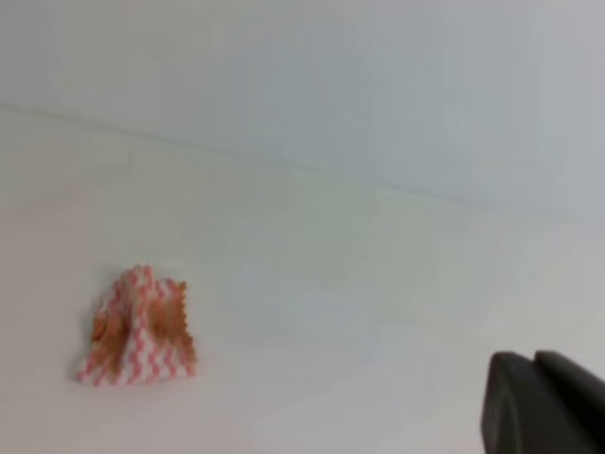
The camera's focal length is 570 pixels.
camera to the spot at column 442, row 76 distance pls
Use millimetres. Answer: 597
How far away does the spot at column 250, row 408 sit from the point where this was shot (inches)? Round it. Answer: 18
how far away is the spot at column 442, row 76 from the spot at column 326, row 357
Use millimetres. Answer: 317
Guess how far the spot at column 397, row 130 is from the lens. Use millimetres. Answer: 641
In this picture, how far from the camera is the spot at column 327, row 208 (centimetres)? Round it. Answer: 63
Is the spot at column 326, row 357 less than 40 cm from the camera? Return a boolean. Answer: false
